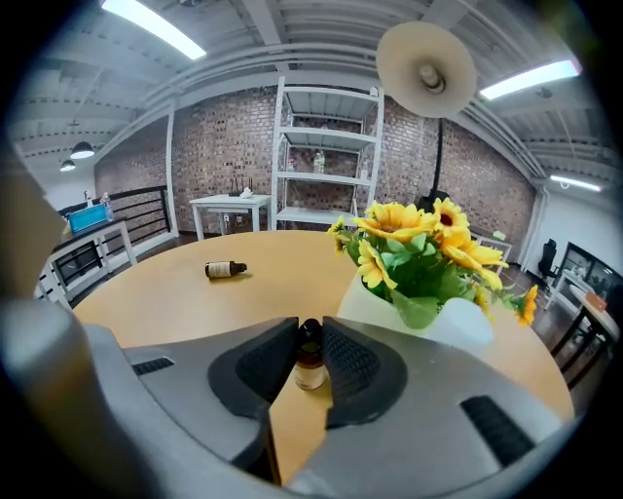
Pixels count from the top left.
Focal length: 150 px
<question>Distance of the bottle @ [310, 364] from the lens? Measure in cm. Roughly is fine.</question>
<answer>10 centimeters</answer>
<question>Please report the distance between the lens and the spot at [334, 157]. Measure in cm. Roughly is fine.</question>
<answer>178 centimeters</answer>
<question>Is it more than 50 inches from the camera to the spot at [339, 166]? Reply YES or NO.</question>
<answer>YES</answer>
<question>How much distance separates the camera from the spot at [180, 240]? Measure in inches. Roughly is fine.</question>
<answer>85 inches</answer>
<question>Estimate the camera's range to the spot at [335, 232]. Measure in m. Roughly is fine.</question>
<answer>0.20 meters</answer>
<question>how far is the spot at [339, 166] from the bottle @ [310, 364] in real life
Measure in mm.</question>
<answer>2093 millimeters</answer>
